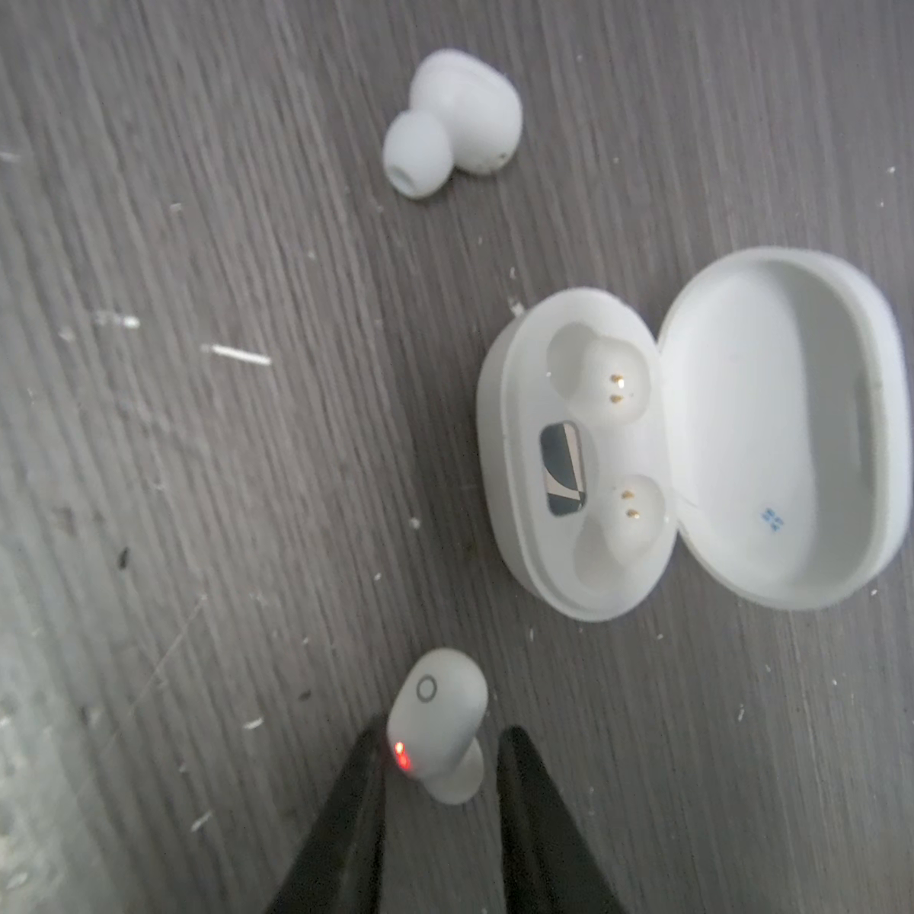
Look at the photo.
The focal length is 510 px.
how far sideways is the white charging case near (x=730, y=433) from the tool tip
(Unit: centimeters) Probably 5 centimeters right.
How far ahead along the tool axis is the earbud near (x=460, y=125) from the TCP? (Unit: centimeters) I'd say 5 centimeters.
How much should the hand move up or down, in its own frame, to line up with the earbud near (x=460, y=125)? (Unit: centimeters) Go 10 centimeters up.
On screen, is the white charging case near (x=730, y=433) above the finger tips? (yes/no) Yes.
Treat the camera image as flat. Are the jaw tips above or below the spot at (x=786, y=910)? In the camera image, the jaw tips are above the spot at (x=786, y=910).
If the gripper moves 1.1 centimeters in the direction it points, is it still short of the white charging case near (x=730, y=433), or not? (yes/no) yes
